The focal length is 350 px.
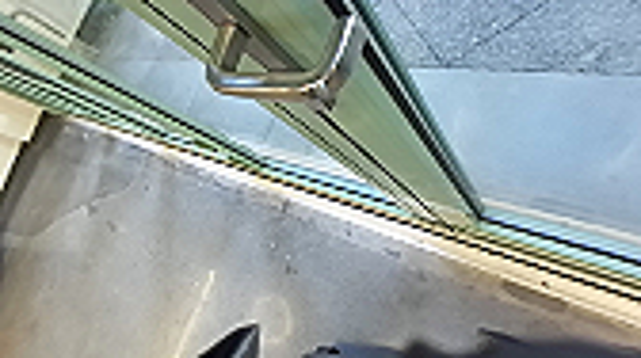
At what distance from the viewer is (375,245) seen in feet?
4.189

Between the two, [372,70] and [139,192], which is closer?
[372,70]

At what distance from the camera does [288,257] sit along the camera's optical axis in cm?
147.1

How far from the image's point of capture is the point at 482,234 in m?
0.878

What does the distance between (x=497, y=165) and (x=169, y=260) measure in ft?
5.443

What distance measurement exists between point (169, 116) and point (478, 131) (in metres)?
1.086

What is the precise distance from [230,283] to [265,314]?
0.825 feet

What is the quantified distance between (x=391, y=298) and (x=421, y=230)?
0.852 feet

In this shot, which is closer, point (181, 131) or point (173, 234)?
point (181, 131)

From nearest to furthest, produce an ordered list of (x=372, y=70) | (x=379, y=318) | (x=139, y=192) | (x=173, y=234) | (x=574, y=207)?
(x=372, y=70)
(x=574, y=207)
(x=379, y=318)
(x=173, y=234)
(x=139, y=192)

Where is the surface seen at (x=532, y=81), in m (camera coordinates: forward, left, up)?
(1.151, -0.713, 0.326)

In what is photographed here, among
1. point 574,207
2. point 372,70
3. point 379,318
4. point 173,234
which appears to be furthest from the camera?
point 173,234

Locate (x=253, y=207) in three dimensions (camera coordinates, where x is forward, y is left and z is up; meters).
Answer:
(1.665, 0.316, -0.140)

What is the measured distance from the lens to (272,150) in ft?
5.747

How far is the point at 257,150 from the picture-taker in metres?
1.800

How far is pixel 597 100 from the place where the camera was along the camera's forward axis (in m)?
1.040

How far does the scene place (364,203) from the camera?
130.1 cm

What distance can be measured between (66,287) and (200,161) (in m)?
1.406

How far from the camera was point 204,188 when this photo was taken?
1907 mm

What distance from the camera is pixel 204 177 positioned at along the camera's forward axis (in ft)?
6.357

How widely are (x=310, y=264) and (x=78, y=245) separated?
78.51 inches

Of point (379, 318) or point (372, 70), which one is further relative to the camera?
point (379, 318)

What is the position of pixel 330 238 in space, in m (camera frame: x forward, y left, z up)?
(1.389, -0.044, -0.240)
